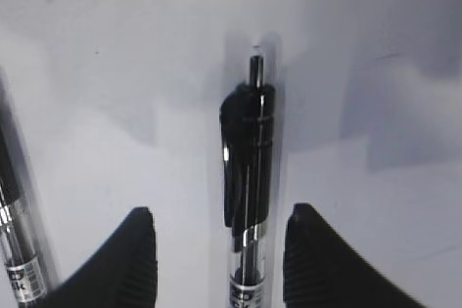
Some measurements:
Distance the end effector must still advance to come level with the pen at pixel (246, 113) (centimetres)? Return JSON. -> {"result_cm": 2.4}
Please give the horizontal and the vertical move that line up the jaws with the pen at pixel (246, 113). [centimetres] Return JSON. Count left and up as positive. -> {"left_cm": -0.9, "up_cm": 1.8}
